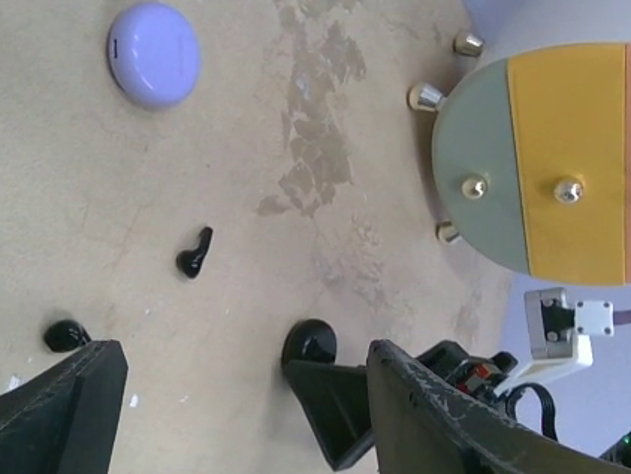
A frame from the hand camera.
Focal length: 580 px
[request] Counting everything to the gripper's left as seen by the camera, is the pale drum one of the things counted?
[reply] no
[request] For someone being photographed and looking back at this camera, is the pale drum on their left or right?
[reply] left
